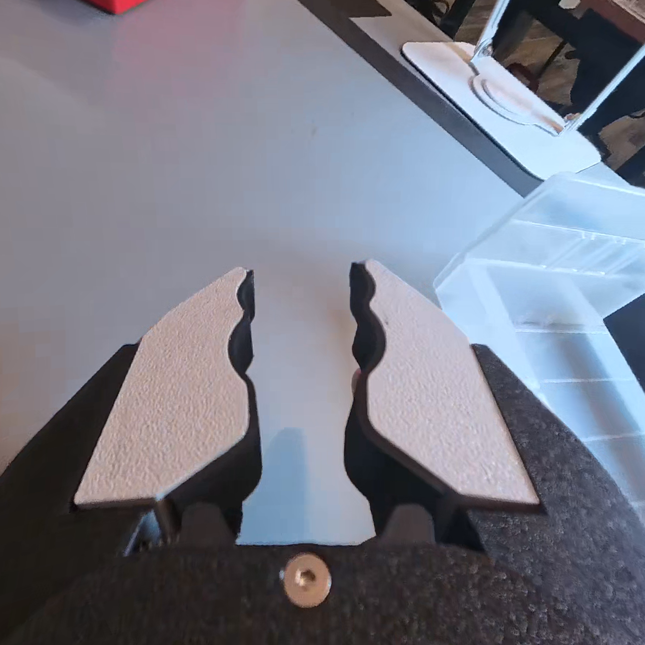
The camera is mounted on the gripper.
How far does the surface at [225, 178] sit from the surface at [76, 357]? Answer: 137 mm.
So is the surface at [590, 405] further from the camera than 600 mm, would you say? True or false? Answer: False.
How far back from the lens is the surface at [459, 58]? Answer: 468 mm.
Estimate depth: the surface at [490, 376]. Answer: 87 mm.
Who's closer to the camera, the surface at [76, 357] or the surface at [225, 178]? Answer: The surface at [76, 357].
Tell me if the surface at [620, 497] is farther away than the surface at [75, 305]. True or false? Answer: False.
